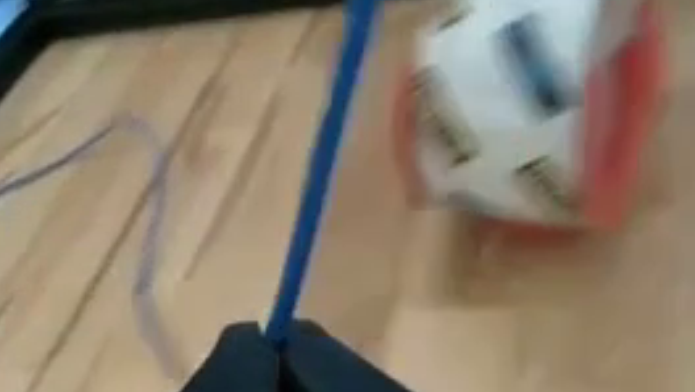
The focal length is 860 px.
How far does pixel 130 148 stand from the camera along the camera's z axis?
422 millimetres

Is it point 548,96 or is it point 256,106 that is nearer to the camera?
point 548,96

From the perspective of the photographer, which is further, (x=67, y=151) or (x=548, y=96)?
(x=67, y=151)

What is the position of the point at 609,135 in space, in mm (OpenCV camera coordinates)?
(80, -19, 289)

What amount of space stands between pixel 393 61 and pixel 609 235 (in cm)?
15.6

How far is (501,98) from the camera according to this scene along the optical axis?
256 mm

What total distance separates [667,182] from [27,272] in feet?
0.843

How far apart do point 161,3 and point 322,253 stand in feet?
0.826

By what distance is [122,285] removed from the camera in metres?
0.342

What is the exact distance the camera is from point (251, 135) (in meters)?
0.407

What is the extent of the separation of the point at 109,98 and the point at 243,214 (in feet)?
0.498

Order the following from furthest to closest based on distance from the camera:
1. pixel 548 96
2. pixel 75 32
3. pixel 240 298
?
pixel 75 32 → pixel 240 298 → pixel 548 96

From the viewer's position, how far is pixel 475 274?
309mm

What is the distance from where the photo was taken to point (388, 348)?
29.0cm

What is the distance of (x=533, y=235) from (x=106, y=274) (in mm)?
169

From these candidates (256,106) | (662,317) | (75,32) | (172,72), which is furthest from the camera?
(75,32)

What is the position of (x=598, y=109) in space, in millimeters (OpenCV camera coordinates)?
(69, -24, 260)

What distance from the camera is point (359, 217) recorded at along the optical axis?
0.345 metres

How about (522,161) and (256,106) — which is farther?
(256,106)

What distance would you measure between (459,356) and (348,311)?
0.143 feet

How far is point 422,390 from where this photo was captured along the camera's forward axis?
274 millimetres

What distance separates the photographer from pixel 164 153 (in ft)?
1.348

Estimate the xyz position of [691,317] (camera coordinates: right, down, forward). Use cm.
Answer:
(10.1, 3.7, 27.9)
